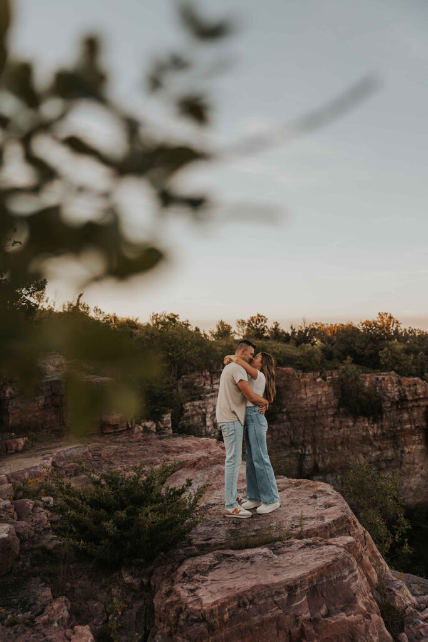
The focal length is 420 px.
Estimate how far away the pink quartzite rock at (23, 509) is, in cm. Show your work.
Endpoints: (24, 498), (23, 520)
Actual span ≈ 20.0 cm
Span in the image = √((24 - 23)² + (520 - 498)²) = 22 px
Distance from the camera = focal length × actual span / span in the image = 420 × 20.0 / 22 = 381.8 cm
